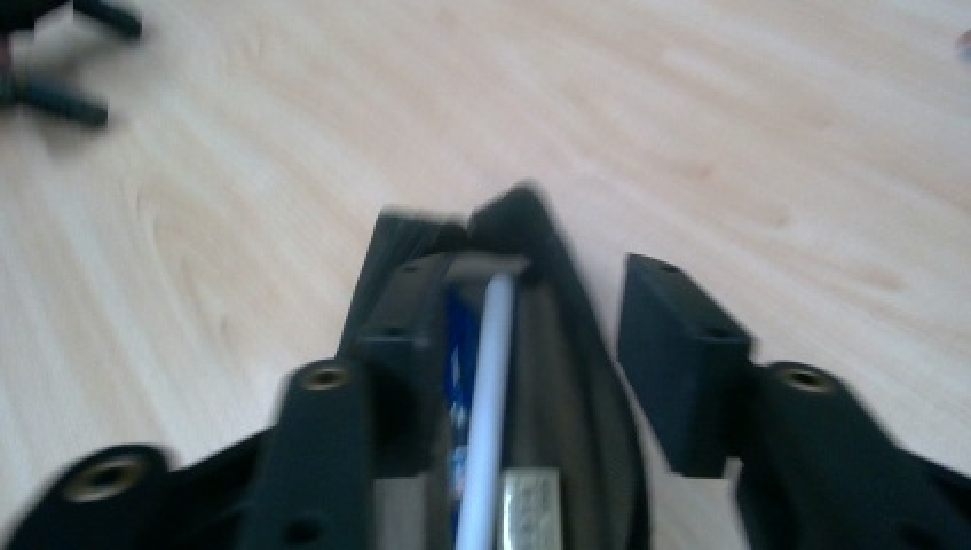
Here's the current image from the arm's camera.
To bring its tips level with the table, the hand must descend 10 centimetres.
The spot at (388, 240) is 6 centimetres above the table.
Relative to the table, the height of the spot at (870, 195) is 0 centimetres.
